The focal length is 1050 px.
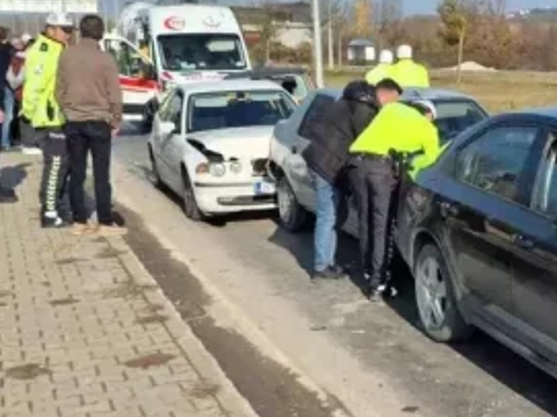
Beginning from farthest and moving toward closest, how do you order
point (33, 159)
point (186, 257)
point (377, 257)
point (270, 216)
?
point (33, 159), point (270, 216), point (186, 257), point (377, 257)

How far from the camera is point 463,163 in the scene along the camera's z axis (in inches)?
240

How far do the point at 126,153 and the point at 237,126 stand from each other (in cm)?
772

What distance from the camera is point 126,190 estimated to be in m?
14.1

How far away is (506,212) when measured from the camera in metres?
5.34

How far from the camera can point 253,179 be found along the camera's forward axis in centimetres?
1080

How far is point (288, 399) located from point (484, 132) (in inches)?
74.8

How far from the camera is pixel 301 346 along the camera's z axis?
6.61m

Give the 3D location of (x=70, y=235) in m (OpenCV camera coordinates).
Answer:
(-1.92, 0.26, 10.35)

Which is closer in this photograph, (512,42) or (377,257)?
(377,257)

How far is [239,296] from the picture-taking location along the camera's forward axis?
799 cm

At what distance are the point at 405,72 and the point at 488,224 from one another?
5850 millimetres

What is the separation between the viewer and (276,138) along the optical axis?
34.3ft

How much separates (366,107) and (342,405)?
2991 mm

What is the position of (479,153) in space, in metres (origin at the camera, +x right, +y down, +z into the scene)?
(1.15, -0.32, 5.95)

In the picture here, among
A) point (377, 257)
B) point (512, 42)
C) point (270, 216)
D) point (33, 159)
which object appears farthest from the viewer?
point (512, 42)

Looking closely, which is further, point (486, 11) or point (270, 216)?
point (486, 11)

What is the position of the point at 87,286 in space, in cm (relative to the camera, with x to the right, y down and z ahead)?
(-140, 59, 817)

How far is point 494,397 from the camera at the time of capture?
5398mm

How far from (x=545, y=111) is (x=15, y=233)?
6.37m

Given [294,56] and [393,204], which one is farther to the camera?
[294,56]

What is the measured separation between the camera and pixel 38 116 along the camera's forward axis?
10.8 metres

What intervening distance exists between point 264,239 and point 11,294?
9.62 feet
